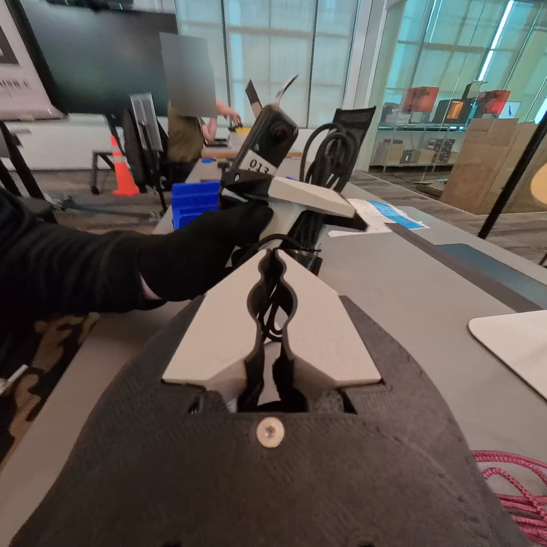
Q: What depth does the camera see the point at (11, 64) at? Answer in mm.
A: 486 millimetres
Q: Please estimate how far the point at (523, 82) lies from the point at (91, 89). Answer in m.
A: 6.684 metres
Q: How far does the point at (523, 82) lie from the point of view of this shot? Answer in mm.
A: 3947 millimetres
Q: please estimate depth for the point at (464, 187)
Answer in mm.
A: 2798 millimetres
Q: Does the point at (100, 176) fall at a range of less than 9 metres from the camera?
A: Yes
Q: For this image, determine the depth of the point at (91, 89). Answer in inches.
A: 108.7 inches
